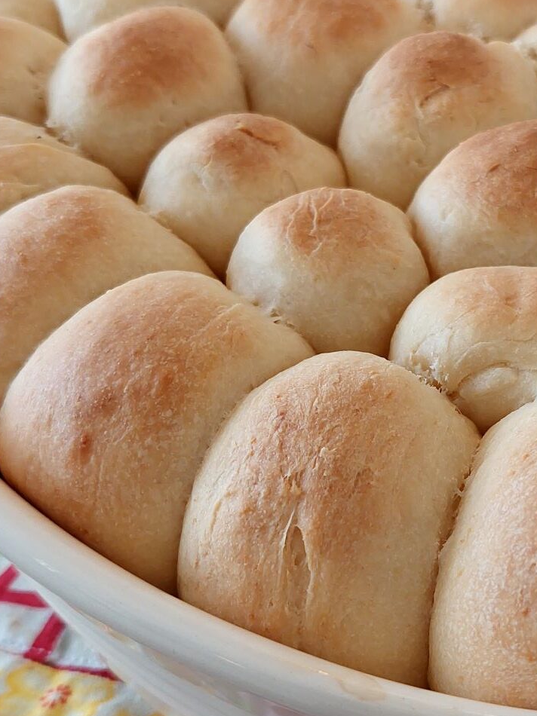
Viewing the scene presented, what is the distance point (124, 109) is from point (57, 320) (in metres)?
0.09

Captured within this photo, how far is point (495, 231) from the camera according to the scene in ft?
1.23

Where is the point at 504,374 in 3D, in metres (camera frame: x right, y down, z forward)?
(0.06, 0.00, 0.35)

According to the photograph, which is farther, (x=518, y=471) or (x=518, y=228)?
(x=518, y=228)

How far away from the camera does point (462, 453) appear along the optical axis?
34cm

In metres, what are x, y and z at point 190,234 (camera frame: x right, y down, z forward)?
(-0.02, -0.04, 0.42)

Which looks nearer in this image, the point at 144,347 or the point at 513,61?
the point at 144,347

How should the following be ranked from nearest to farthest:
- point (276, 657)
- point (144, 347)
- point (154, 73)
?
1. point (276, 657)
2. point (144, 347)
3. point (154, 73)

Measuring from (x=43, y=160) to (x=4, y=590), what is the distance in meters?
0.16

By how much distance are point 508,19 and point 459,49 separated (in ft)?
0.16

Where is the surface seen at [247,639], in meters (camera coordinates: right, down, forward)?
(0.00, 0.07, 0.30)

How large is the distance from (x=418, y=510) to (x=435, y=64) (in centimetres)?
17

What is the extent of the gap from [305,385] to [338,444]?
0.02 metres

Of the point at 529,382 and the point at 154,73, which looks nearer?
the point at 529,382

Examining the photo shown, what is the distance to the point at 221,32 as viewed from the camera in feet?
1.56

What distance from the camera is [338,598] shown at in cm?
32

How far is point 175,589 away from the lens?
1.14 feet

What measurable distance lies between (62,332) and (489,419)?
124 millimetres

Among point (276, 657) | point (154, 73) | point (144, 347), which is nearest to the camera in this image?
point (276, 657)

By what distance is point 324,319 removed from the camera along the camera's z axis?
375 millimetres

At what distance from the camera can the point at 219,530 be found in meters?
0.33

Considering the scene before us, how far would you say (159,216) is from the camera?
1.38 ft

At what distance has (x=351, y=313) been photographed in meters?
0.37
